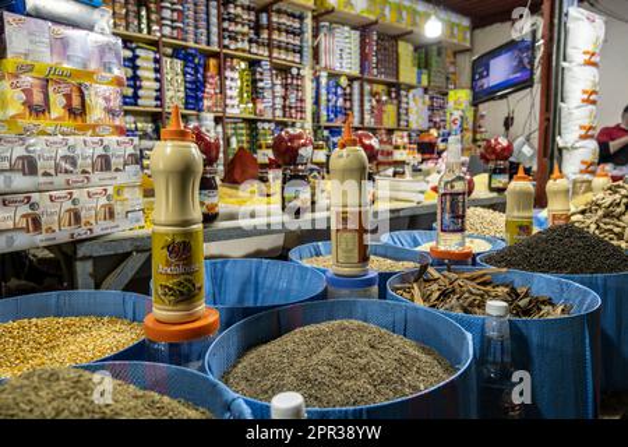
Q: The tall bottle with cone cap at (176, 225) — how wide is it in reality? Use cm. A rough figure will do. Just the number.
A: 6
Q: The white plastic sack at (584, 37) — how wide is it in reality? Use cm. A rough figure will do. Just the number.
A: 14
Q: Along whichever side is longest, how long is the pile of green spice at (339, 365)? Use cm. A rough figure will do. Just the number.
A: 28
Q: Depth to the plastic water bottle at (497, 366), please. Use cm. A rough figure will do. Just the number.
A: 93
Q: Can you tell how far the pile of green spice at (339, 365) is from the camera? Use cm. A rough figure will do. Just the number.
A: 84
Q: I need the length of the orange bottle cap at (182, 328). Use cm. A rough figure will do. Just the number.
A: 9
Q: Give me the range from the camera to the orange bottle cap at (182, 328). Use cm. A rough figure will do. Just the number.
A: 84
